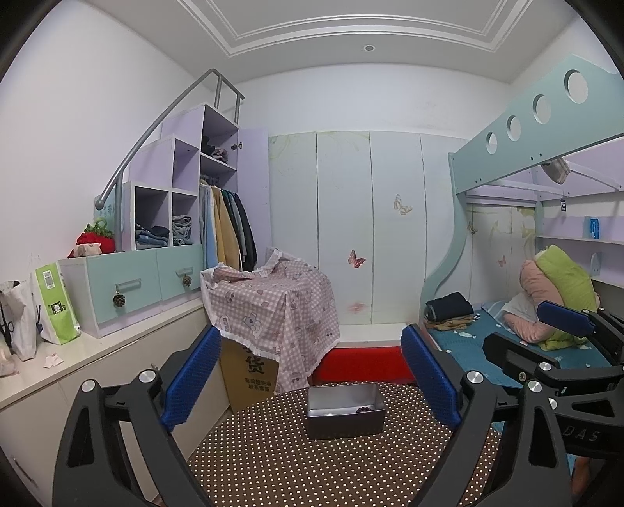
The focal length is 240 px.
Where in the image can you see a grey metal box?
(344,412)

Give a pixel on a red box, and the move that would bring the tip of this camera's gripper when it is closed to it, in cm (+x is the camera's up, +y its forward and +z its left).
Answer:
[363, 363], offset (-62.4, 131.0, -32.7)

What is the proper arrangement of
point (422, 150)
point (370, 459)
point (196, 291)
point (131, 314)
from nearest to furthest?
point (370, 459)
point (131, 314)
point (196, 291)
point (422, 150)

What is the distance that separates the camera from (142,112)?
1029 millimetres

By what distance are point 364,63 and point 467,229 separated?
1656mm

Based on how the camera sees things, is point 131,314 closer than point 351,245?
Yes

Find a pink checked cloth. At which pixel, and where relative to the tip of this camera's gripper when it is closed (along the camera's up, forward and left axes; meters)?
[273,308], offset (-0.174, 0.909, 0.172)

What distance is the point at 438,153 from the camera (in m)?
1.537

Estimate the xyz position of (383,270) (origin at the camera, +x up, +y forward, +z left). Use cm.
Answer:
(-6.7, 171.8, -51.8)

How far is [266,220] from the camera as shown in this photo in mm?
1751

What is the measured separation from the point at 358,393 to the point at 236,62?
2.387 m

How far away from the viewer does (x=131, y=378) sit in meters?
0.599

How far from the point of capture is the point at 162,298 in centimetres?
95.0

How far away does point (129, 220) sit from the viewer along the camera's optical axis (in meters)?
0.775

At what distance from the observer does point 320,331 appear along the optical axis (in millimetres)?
1461

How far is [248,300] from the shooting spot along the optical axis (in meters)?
1.084

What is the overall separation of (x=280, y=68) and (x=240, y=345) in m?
2.233

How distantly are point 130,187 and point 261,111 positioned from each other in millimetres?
1418

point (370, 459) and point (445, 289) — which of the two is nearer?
point (370, 459)

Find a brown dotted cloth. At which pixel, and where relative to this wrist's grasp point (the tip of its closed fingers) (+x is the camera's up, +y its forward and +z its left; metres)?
(296, 460), offset (-0.310, 0.181, 0.027)

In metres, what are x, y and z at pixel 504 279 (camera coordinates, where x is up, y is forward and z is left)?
(-0.146, 1.521, -1.570)
